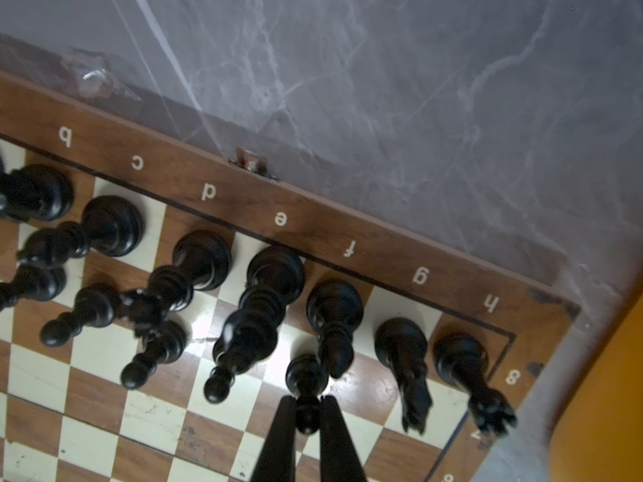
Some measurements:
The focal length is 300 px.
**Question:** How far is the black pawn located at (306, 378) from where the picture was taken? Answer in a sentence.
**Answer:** Relative to the camera, the black pawn located at (306, 378) sits at a depth of 10.5 centimeters.

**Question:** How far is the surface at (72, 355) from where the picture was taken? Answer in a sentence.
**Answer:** Relative to the camera, the surface at (72, 355) sits at a depth of 11.8 centimeters.

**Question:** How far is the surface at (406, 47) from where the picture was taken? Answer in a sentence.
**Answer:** Relative to the camera, the surface at (406, 47) sits at a depth of 10.0 centimeters.

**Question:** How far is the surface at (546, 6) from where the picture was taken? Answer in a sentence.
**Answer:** Relative to the camera, the surface at (546, 6) sits at a depth of 9.6 centimeters.

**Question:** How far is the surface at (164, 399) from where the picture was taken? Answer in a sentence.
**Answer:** Relative to the camera, the surface at (164, 399) sits at a depth of 12.1 centimeters.

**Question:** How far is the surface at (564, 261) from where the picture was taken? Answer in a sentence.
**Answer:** Relative to the camera, the surface at (564, 261) sits at a depth of 11.7 centimeters.

